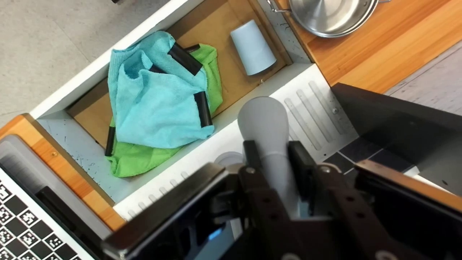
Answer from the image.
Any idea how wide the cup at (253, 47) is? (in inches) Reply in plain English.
Side to side, the width of the cup at (253, 47) is about 1.6 in.
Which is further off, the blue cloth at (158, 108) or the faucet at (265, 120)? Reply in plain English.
Of the blue cloth at (158, 108) and the faucet at (265, 120), the camera is farther from the blue cloth.
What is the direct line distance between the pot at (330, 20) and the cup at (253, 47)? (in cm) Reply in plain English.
The segment joining the pot at (330, 20) and the cup at (253, 47) has a length of 10.6 cm.
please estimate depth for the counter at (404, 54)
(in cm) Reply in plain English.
The camera is separated from the counter at (404, 54) by 31.6 cm.
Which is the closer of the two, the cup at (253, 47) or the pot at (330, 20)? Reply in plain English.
The nearer to the camera, of the cup at (253, 47) and the pot at (330, 20), is the pot.
